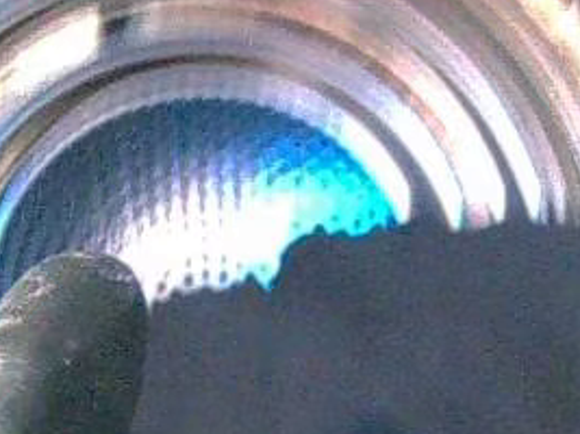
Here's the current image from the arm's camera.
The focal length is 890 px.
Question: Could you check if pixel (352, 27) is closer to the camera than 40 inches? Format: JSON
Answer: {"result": true}

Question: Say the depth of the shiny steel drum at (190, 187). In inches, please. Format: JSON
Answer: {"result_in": 22.7}

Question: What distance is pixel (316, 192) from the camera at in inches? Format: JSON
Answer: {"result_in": 22.2}

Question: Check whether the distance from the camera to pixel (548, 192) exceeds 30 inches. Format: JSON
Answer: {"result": false}

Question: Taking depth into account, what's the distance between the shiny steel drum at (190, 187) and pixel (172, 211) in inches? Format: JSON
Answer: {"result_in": 0.7}

